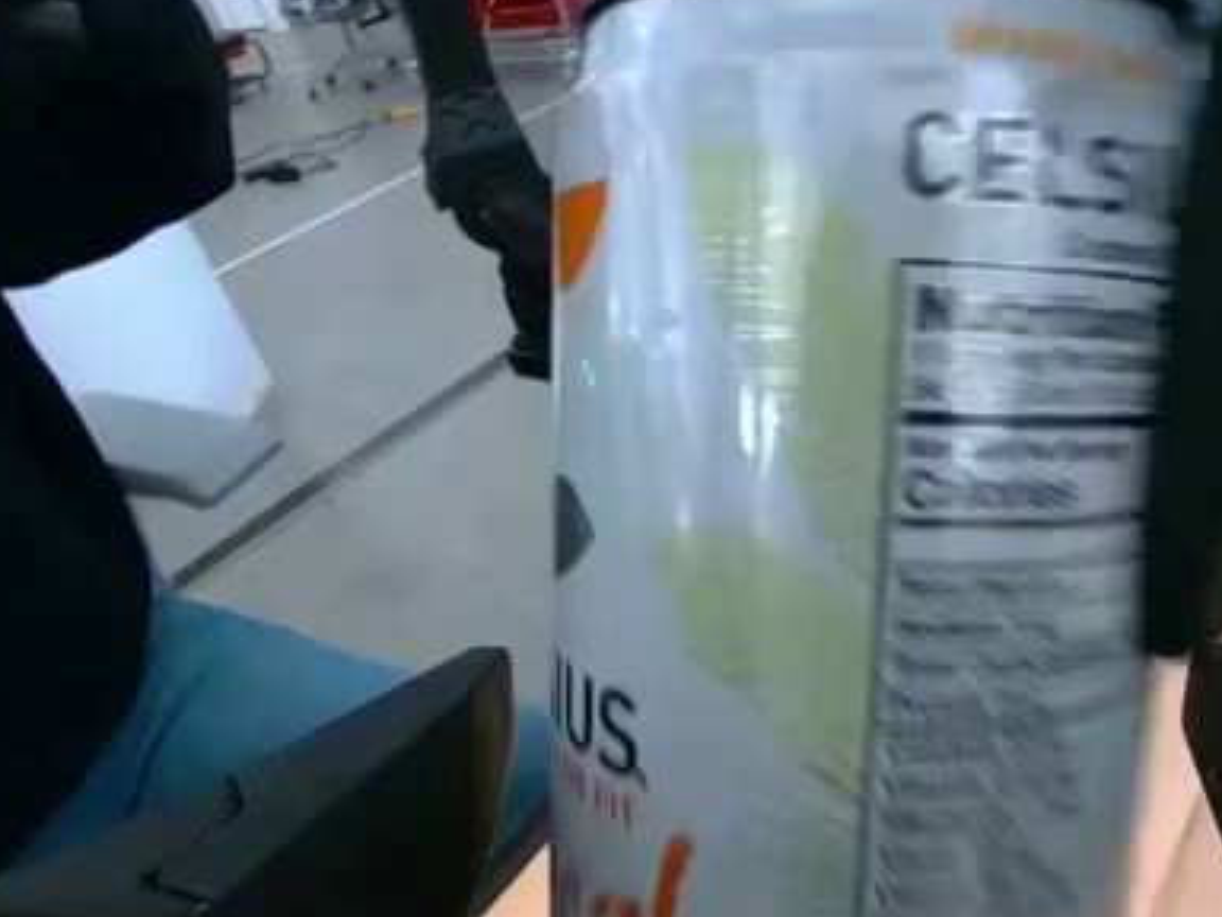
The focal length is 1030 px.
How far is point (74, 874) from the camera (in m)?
0.061
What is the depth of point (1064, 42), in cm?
6.8
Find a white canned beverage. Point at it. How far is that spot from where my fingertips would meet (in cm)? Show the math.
Where the fingertips would meet: at (863, 679), depth ≈ 10.9 cm
White canned beverage: at (870, 170), depth ≈ 7.0 cm
Ahead = object depth − fingertip depth = 7.0 − 10.9 = -3.9 cm
Right of the fingertips ≈ -0.3 cm
Down from the fingertips ≈ -4.1 cm
Distance = √(ahead² + right² + down²) = √((-3.9)² + (-0.3)² + (-4.1)²) = 5.7 cm
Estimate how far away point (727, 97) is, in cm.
7.2
